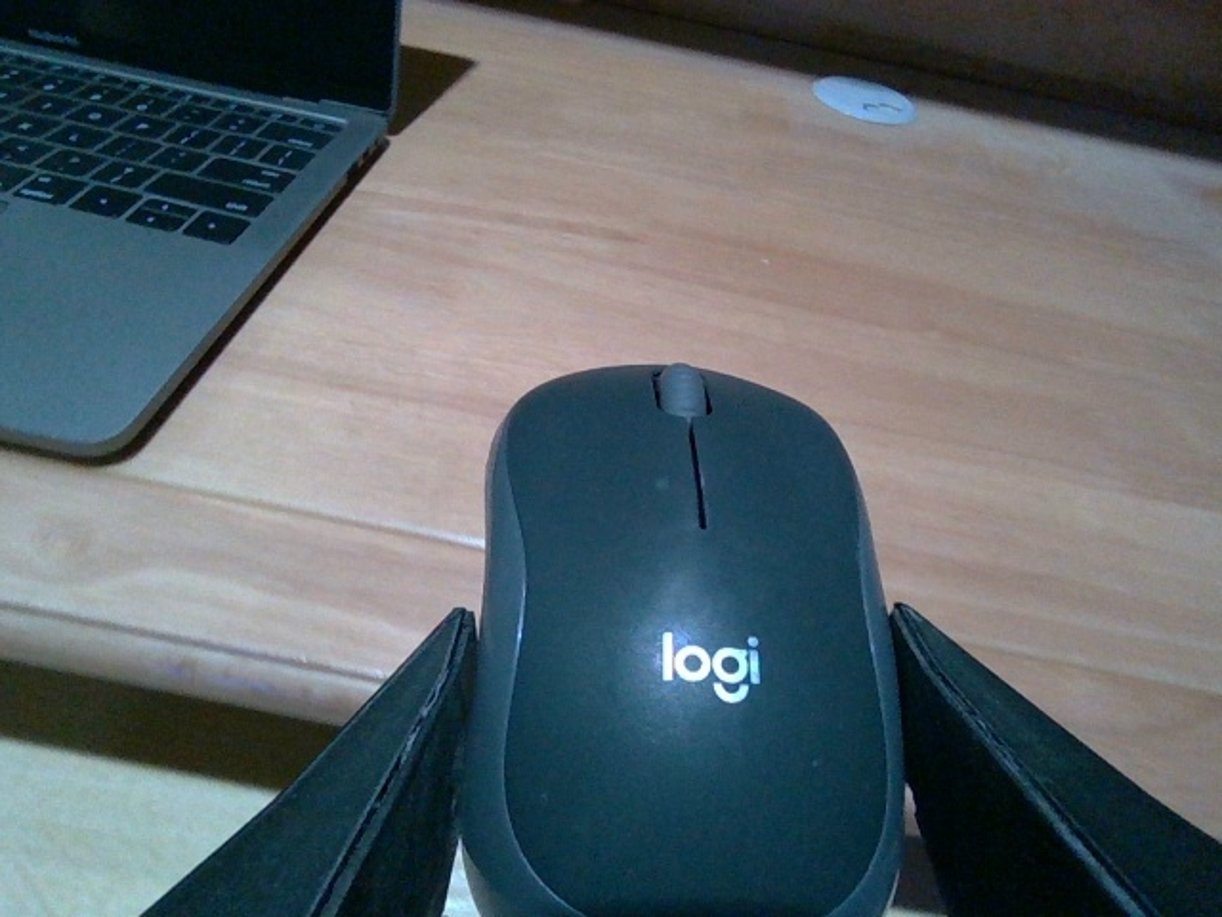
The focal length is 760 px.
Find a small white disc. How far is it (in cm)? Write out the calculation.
Position in the image: (863, 102)
Opposite edges: (811, 87), (915, 113)
Apparent size = √((915 - 811)² + (113 - 87)²) = 107 px
Actual size ≈ 6.6 cm
Depth = focal length × actual size / apparent size = 760 × 6.6 / 107 = 46.9 cm
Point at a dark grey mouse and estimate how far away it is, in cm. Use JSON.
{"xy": [688, 631], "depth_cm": 8.7}
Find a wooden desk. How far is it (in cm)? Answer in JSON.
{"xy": [631, 249], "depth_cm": 30.6}
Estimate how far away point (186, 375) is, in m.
0.211
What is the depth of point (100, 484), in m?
0.187
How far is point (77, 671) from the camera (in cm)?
16.4
